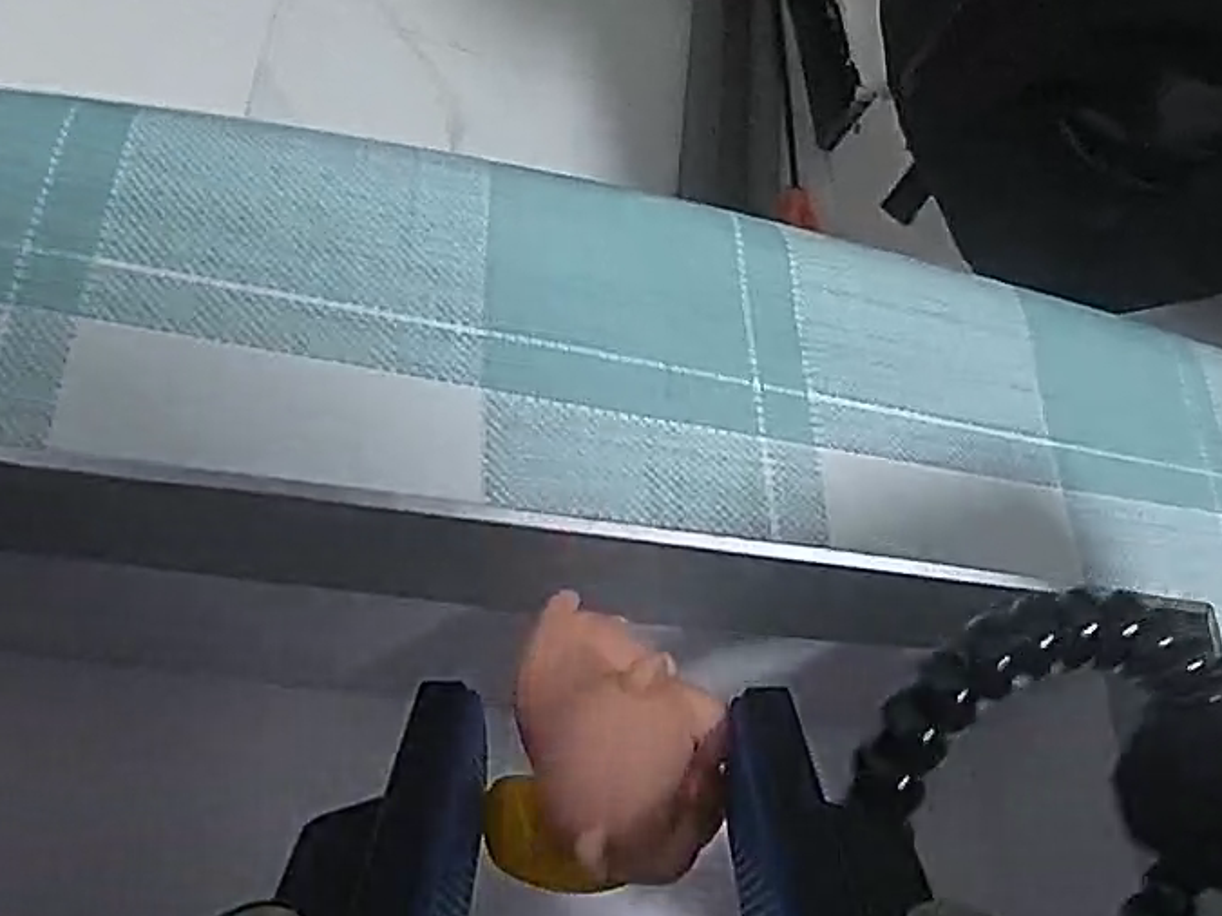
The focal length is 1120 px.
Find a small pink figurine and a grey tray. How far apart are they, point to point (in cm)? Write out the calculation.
Small pink figurine: pixel (620, 759), depth ~ 10.6 cm
Grey tray: pixel (167, 524), depth ~ 11.3 cm
Gap in the image plane ~ 5.3 cm
Depth gap = 11.3 - 10.6 = 0.7 cm
Straight-line distance = sqrt(gap in the image plane**2 + depth gap**2) = sqrt(5.3**2 + 0.7**2) = 5.3 cm
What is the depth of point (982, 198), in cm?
49.1
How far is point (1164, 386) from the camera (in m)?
0.284
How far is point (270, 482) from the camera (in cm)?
11.0
